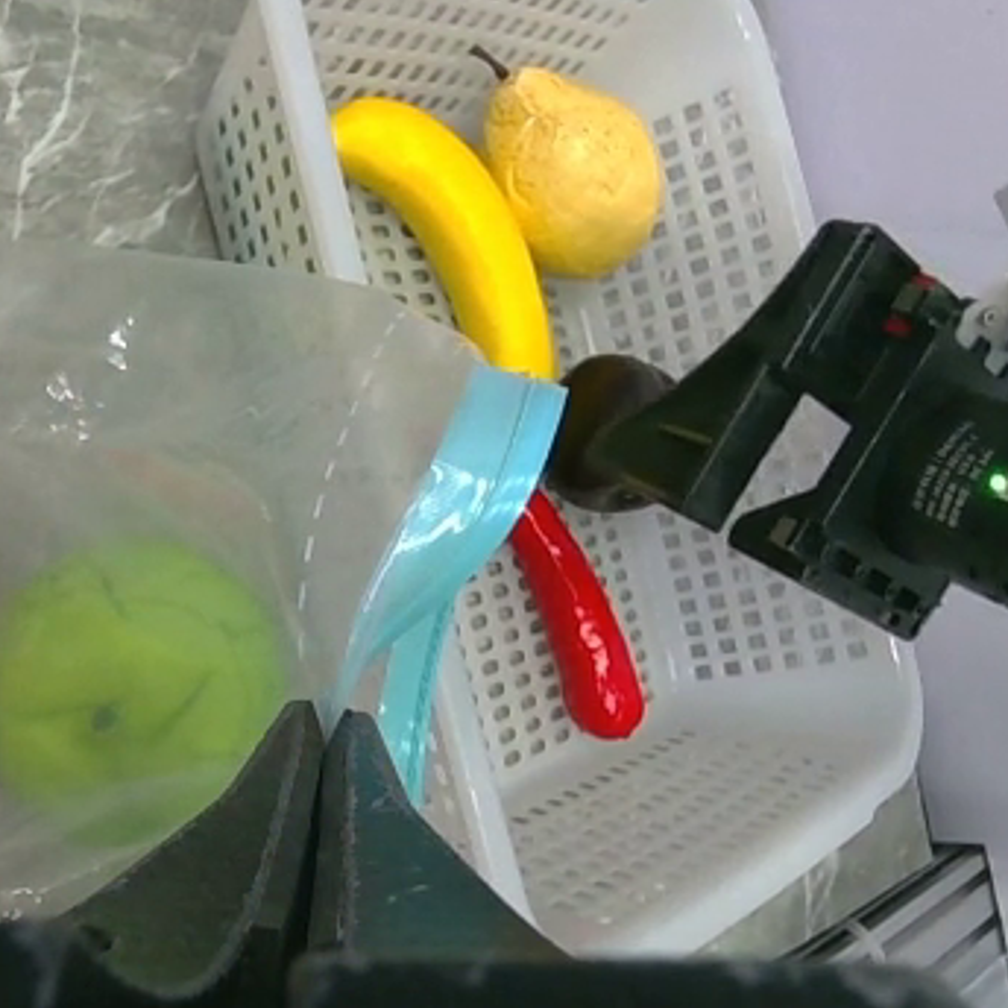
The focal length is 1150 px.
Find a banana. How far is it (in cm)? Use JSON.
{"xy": [399, 150], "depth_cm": 42.8}
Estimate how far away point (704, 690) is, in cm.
52.5
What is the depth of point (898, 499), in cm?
34.4
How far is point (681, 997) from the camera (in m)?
0.032
